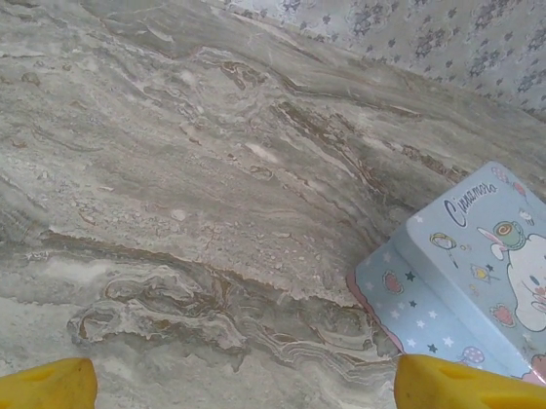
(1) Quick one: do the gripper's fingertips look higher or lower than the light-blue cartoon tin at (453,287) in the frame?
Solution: The gripper's fingertips are lower in the frame.
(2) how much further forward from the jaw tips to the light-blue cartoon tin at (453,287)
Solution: 4.9 in or so.
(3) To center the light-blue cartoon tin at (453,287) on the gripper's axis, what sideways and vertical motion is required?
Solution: Shift 5.0 in to the right and 2.2 in down.
